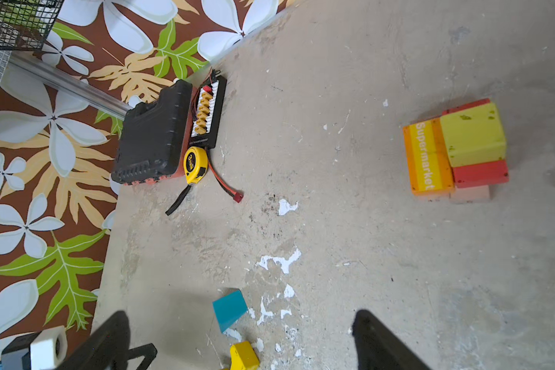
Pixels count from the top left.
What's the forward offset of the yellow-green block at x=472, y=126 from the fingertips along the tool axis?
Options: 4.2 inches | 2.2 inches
4.2 inches
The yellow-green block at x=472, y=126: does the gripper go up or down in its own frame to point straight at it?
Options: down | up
up
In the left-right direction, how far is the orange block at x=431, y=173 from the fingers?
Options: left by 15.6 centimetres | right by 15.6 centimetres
right by 15.6 centimetres
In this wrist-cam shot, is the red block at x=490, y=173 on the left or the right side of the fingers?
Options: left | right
right
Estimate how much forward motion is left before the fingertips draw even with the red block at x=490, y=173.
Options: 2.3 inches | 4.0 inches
4.0 inches
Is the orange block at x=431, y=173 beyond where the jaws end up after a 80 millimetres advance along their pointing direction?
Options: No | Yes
Yes
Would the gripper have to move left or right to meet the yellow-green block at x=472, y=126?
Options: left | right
right
